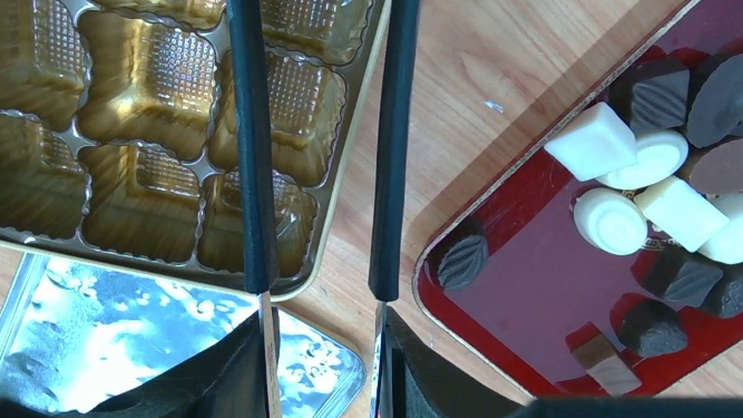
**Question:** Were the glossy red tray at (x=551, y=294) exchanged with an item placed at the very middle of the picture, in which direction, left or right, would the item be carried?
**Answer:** right

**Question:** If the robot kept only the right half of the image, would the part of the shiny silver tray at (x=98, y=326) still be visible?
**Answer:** no

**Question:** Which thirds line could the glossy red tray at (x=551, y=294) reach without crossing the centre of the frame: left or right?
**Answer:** right

